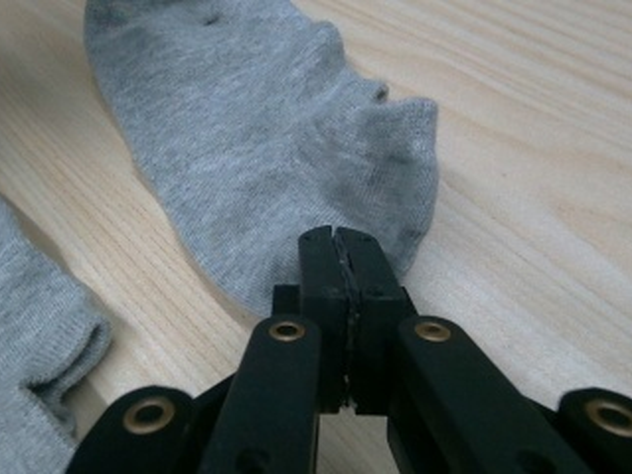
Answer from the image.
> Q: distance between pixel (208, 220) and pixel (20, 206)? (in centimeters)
Just about 7.3 centimeters.
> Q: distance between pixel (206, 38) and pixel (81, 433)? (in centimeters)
Just about 13.5 centimeters.
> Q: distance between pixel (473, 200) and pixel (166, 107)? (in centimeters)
Just about 10.1 centimeters.
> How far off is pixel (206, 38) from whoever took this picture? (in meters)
About 0.158 meters.
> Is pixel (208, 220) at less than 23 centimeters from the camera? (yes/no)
yes
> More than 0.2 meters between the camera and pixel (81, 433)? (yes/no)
no
